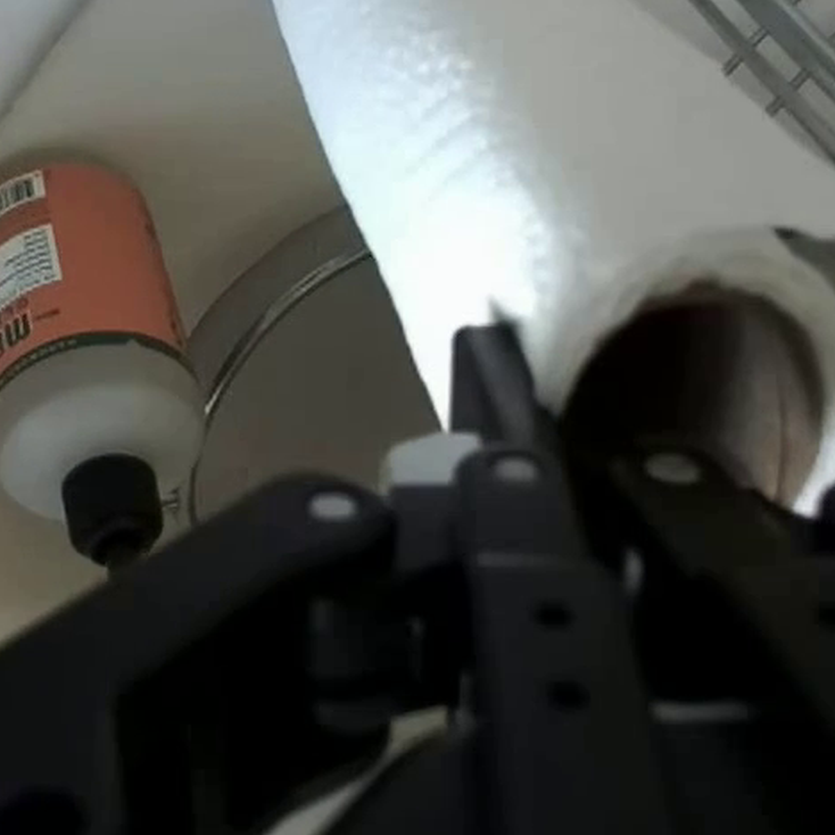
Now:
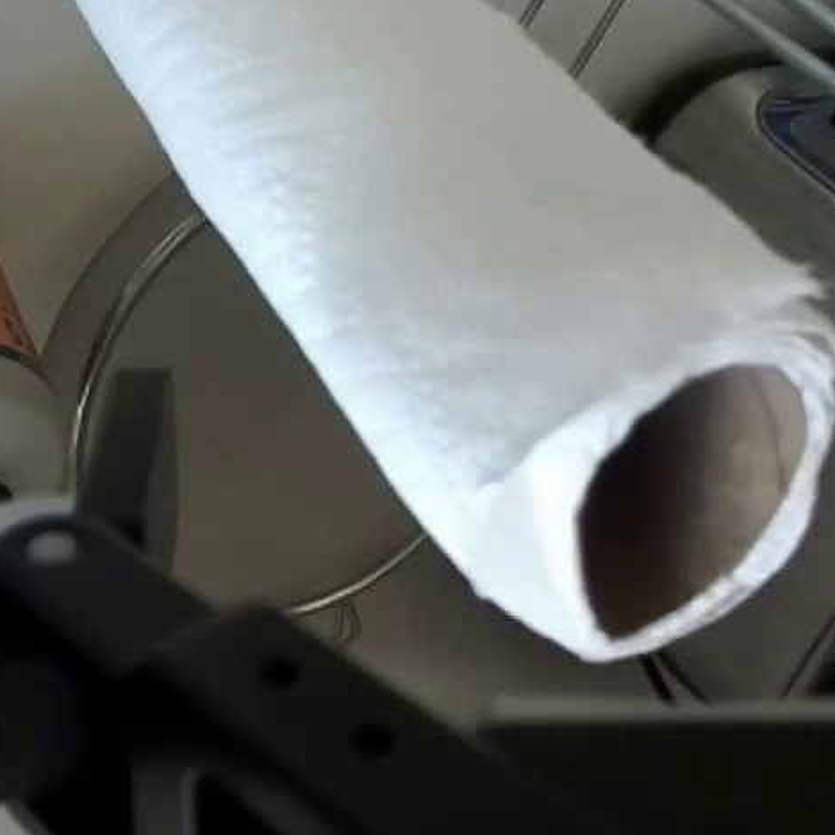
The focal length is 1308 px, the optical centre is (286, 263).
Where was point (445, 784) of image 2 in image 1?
on the gripper
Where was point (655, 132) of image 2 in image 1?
hidden
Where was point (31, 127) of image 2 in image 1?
[211, 150]
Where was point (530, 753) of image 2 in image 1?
on the gripper
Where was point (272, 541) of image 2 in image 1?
hidden
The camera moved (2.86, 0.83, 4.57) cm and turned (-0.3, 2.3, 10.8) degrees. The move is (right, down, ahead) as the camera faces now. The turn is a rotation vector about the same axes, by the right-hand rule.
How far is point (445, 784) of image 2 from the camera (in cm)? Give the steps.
Match in image 1: it moves with the camera, so can't triangulate
Depth ~ 7.9 cm
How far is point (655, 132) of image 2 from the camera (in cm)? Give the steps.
Match in image 1: hidden, so can't triangulate
Depth ~ 53.6 cm
